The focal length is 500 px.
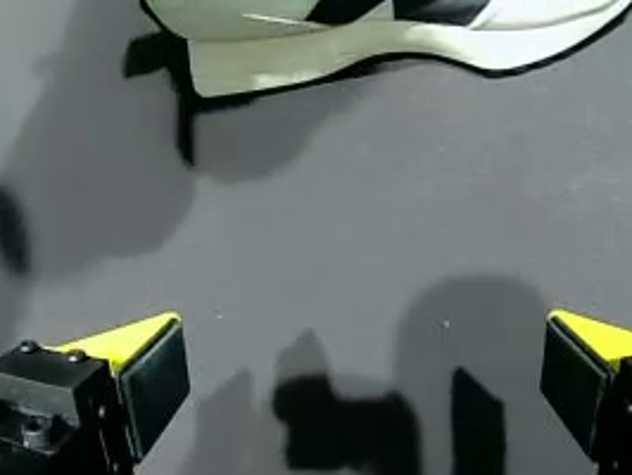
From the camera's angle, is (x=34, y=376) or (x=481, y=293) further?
(x=481, y=293)

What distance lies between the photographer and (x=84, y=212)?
0.250 metres

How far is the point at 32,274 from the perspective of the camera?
244 millimetres

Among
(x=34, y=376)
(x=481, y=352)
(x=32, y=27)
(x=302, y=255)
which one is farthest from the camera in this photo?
(x=32, y=27)

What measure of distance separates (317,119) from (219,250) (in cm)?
8.0

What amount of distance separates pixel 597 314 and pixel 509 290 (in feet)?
0.141

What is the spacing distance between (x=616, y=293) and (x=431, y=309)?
0.283ft

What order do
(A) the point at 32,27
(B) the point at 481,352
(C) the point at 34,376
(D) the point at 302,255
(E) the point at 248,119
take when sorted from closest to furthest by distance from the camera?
(C) the point at 34,376, (B) the point at 481,352, (D) the point at 302,255, (E) the point at 248,119, (A) the point at 32,27

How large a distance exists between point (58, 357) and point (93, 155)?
0.678 feet

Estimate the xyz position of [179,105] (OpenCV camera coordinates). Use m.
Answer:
(-0.075, -0.069, 0.261)

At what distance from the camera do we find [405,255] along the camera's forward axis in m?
0.220

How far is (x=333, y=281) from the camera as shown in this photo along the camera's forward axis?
0.221 metres

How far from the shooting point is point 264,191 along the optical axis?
0.239 metres

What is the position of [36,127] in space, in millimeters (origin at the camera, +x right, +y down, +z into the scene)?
(-174, -60, 273)

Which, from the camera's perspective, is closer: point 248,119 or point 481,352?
point 481,352

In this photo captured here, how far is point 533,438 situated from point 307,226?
138 mm

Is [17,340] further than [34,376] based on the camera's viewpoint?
Yes

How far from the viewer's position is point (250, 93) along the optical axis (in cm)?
25.7

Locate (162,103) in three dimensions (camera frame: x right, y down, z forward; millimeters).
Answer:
(-86, -71, 263)

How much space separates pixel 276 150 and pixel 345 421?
13.1 cm

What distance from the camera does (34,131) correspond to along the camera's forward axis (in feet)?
0.894

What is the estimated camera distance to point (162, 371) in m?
0.103

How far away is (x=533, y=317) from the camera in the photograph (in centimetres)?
20.3
